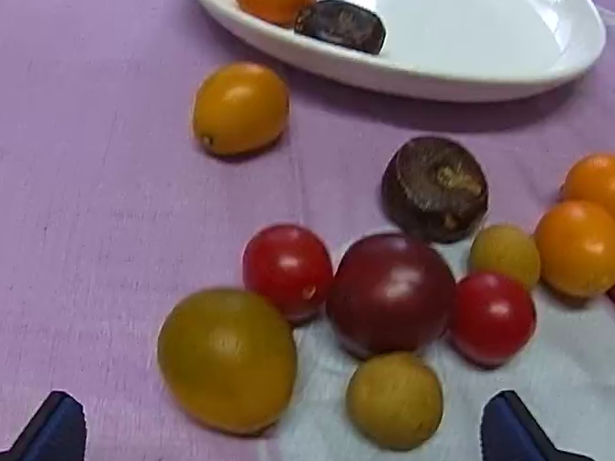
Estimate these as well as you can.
the smaller yellow fruit located at (394, 399) ↔ the yellow-green fruit located at (227, 360) distance: 1.8 in
the smaller yellow fruit located at (394, 399) breadth: 1.1 in
viewer distance to the smaller yellow fruit located at (394, 399): 5.8 in
the yellow-green fruit located at (227, 360)_width: 1.5 in
